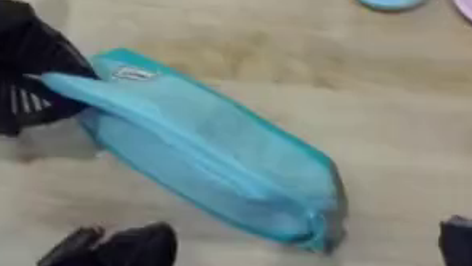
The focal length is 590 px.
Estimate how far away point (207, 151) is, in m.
0.375
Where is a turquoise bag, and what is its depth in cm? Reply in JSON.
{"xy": [175, 128], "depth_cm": 38.0}
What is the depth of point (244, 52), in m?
0.489
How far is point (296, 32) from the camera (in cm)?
48.8
